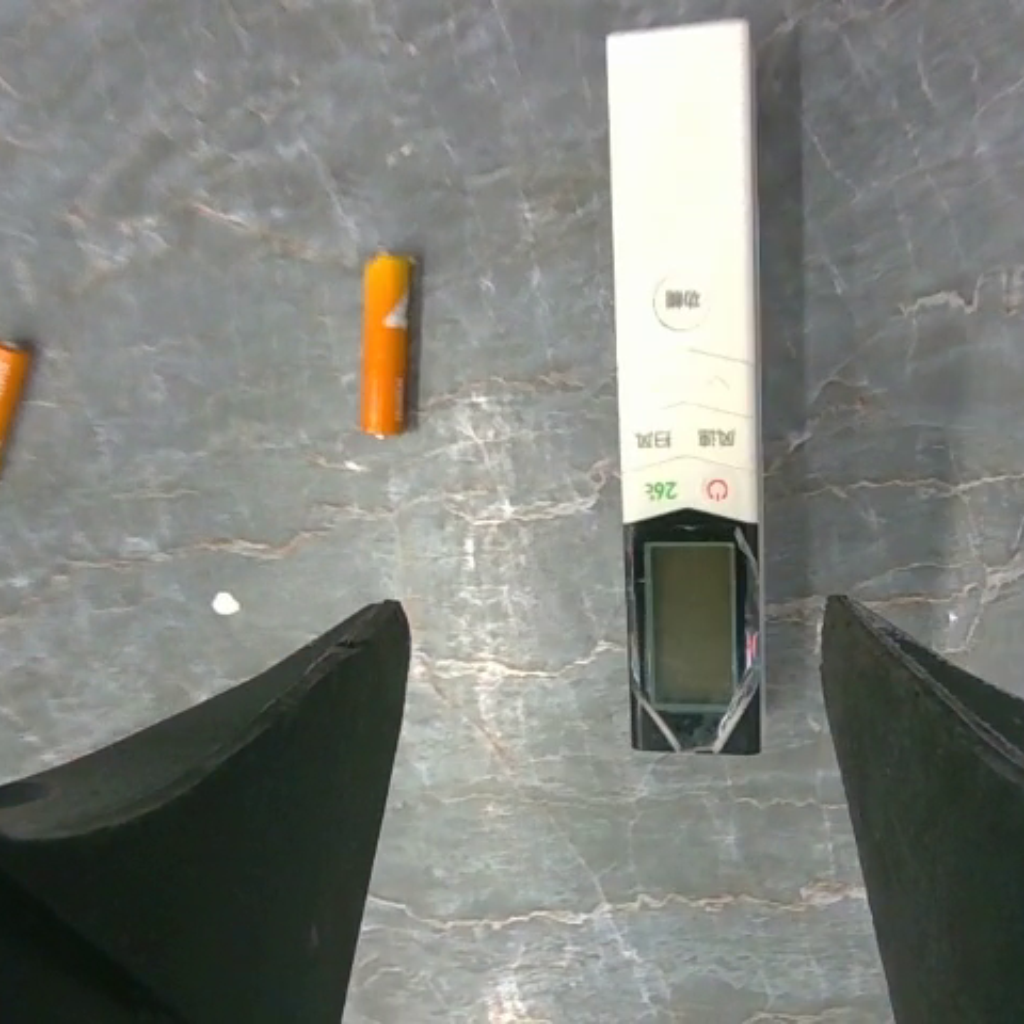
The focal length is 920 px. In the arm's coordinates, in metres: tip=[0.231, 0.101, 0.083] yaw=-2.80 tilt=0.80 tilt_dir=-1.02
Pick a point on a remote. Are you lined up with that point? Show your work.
Remote: at (679, 69)
Going straight down, the gripper lands at: (663, 570)
Offset right in the picture ≈ 0.004 m
Offset up in the picture ≈ 0.101 m
Picture right, in the arm's axes = (cos(yaw), sin(yaw)) = (cos(-2.80), sin(-2.80)) = (-0.942, -0.335)
Picture up, in the arm's axes = (-sin(yaw), cos(yaw)) = (0.335, -0.942)
Move = offset right × picture right + offset up × picture up = 0.004 × (-0.942, -0.335) + 0.101 × (0.335, -0.942) = (0.030, -0.096) m
Target = tip + move = (0.231, 0.101) + (0.030, -0.096) = (0.261, 0.005) m
Distance to move = √(0.030² + (-0.096)²) = 0.101 m
Lined up (within 0.02 m)? 0.101 ≥ 0.02, so no
